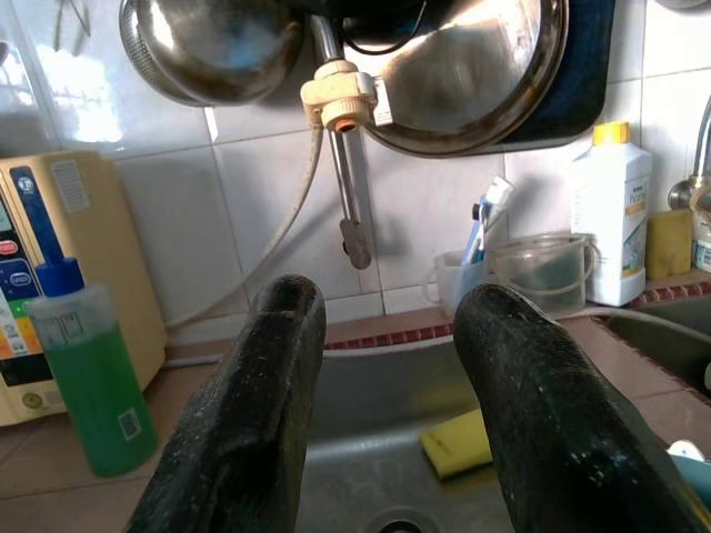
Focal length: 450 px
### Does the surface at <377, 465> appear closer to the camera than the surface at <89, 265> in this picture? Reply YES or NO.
NO.

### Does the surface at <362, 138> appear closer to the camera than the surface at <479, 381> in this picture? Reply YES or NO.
NO.

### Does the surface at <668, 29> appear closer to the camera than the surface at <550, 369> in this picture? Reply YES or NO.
NO.

